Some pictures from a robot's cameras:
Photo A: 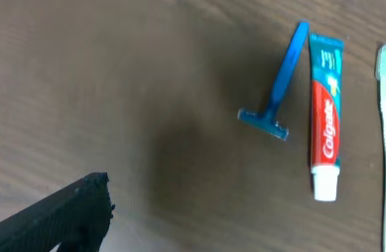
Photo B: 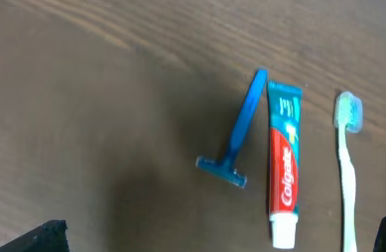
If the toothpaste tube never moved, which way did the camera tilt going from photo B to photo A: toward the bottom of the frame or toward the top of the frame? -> Toward the bottom of the frame
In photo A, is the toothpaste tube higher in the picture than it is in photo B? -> Yes
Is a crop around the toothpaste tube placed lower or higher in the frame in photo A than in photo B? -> Higher
